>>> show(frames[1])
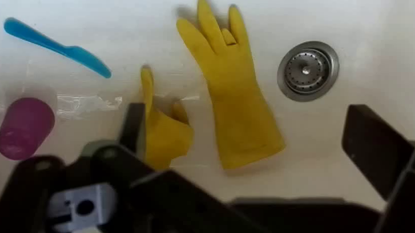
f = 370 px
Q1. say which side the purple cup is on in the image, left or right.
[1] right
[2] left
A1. [2]

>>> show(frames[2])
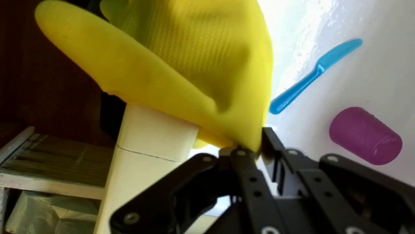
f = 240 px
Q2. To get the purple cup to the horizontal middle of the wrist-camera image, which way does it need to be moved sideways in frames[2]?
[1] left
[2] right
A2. [1]

